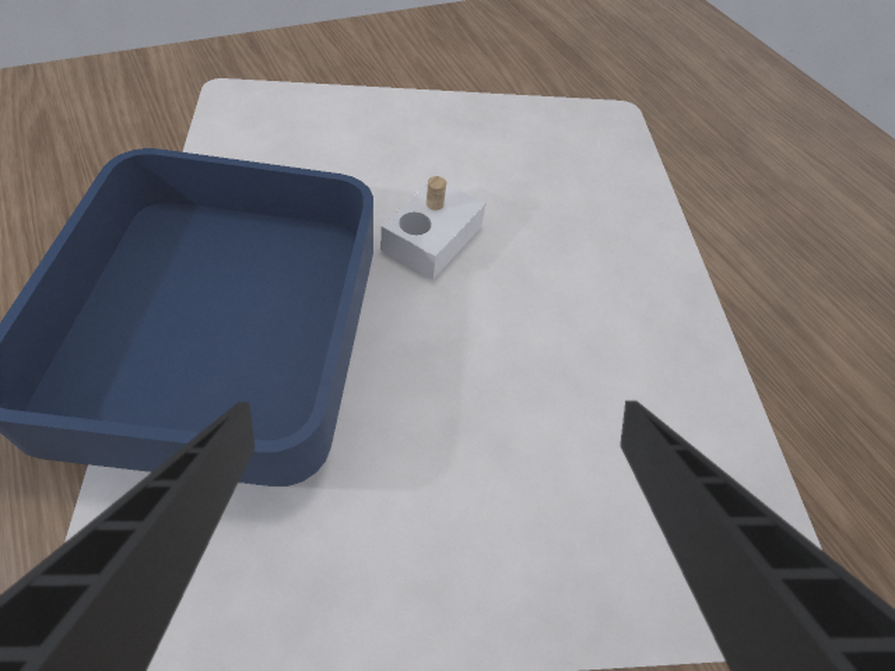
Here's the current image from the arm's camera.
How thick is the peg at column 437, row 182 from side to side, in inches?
0.6

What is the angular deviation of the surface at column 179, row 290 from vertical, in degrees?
90

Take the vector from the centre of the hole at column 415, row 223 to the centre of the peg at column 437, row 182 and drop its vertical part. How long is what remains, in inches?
1.1

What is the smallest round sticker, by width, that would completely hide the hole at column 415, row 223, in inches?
1.0

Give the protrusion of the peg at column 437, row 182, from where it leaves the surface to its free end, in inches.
0.9

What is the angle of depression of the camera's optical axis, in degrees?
54

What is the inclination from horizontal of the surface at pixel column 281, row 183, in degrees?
90

